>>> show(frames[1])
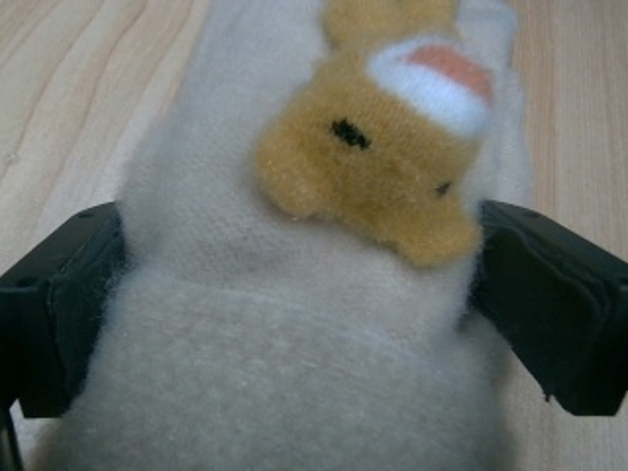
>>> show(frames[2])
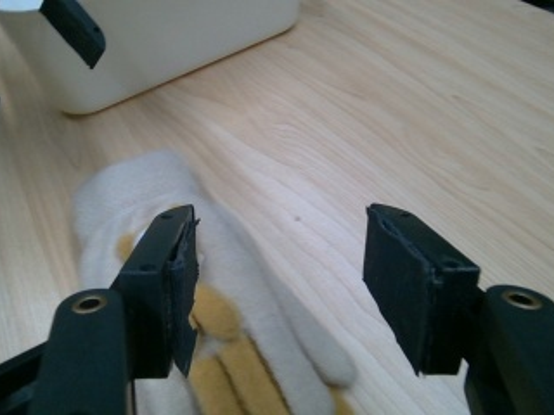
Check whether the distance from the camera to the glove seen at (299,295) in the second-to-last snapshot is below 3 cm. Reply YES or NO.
NO
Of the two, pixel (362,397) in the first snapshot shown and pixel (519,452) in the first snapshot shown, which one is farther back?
Of pixel (362,397) in the first snapshot shown and pixel (519,452) in the first snapshot shown, the one sitting further away is pixel (519,452) in the first snapshot shown.
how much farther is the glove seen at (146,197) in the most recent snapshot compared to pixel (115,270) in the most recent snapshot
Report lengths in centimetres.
From the viewpoint, the glove seen at (146,197) in the most recent snapshot is farther than pixel (115,270) in the most recent snapshot by approximately 2.9 cm.
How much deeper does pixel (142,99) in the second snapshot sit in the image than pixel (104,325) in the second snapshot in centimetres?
Relative to the camera, pixel (142,99) in the second snapshot is deeper than pixel (104,325) in the second snapshot by 26.9 cm.
